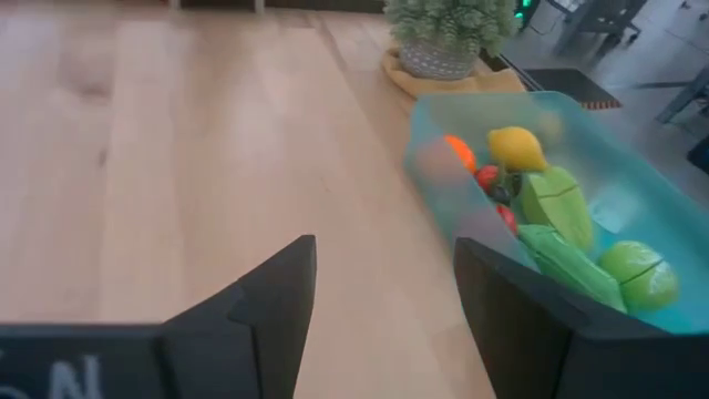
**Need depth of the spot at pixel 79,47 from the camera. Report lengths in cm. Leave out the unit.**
36.5

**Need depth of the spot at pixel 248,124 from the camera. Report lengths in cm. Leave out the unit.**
34.1

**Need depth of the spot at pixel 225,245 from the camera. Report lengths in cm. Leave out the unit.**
25.3

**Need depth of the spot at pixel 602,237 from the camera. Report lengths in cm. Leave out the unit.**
33.6

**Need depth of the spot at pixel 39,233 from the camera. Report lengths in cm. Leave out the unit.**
23.0

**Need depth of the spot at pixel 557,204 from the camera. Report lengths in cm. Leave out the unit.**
30.0

